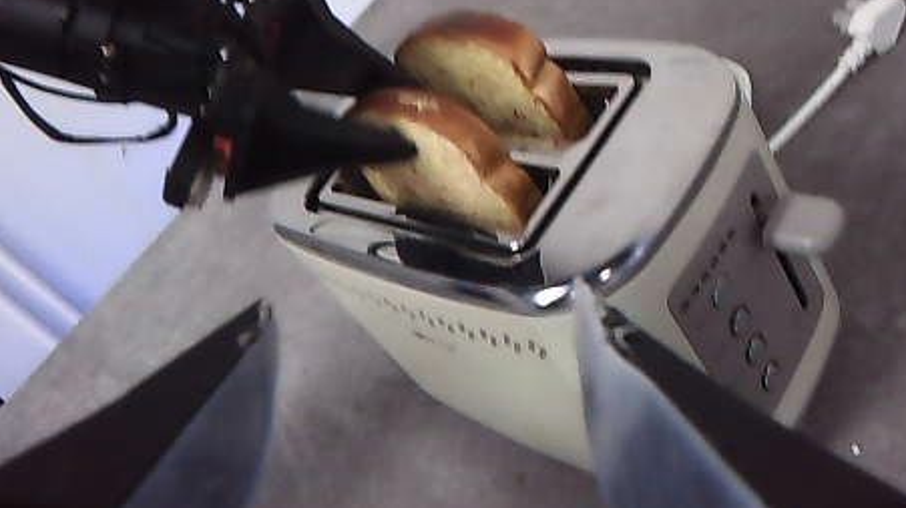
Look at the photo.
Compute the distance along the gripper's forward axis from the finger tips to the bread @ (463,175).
about 25.3 cm
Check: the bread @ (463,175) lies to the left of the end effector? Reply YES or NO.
NO
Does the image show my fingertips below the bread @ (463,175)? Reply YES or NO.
YES
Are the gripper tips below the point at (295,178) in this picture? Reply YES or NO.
YES
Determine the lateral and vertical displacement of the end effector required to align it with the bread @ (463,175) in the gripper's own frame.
1.3 cm to the right, 7.9 cm down
